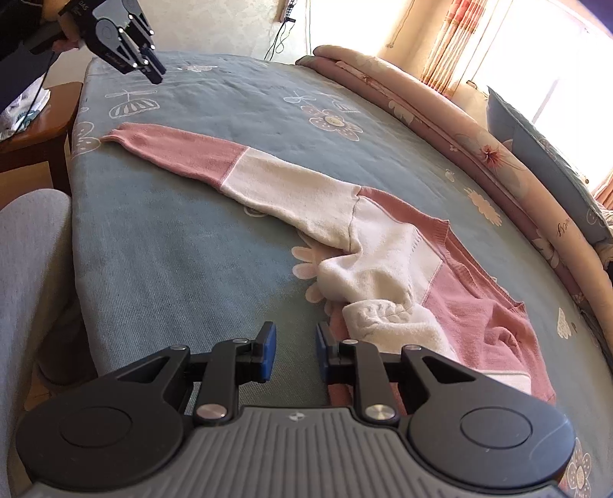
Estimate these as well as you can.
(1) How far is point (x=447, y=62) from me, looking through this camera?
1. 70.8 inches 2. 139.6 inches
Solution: 1.
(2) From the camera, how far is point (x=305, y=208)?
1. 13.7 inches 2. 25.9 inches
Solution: 1.
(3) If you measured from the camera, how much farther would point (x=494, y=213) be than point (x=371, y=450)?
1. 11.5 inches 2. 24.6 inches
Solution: 2.
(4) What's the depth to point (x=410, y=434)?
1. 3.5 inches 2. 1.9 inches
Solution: 2.
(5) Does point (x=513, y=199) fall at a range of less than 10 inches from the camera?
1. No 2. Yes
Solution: 1.
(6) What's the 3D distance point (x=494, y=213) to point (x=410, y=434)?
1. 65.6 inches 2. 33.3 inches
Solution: 2.
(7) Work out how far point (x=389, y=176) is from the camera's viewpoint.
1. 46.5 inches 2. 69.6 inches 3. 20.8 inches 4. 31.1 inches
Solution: 3.
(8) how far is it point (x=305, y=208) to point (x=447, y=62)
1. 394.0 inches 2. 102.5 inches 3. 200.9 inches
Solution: 2.
